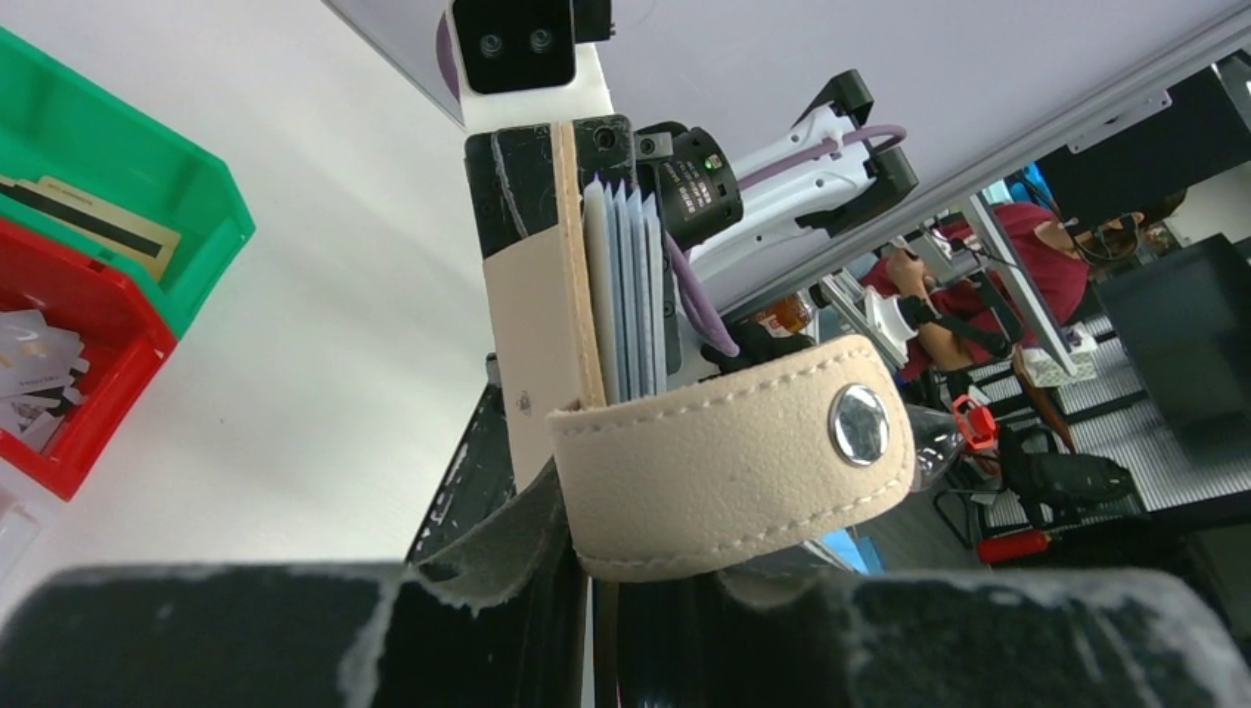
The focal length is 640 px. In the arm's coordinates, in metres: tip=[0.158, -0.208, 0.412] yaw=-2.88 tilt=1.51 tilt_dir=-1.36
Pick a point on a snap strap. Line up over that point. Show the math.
Snap strap: pixel (736, 463)
Spot straight below the gripper: (196, 660)
Offset right in the picture ≈ -0.035 m (as if seen from straight overhead; perspective puts the point's pixel right of the landing spot)
Offset up in the picture ≈ -0.038 m (as if seen from straight overhead; perspective puts the point's pixel above the landing spot)
Picture right, in the arm's axes = (cos(yaw), sin(yaw)) = (cos(-2.88), sin(-2.88)) = (-0.966, -0.259)
Picture up, in the arm's axes = (-sin(yaw), cos(yaw)) = (0.259, -0.966)
Move = offset right · picture right + offset up · picture up = -0.035 · (-0.966, -0.259) + (-0.038) · (0.259, -0.966) = (0.024, 0.046) m
Target = tip + move = (0.158, -0.208) + (0.024, 0.046) = (0.182, -0.162) m
Distance to move = √(0.024² + 0.046²) = 0.052 m
Already lined up (within 0.02 m)? 0.052 ≥ 0.02, so no
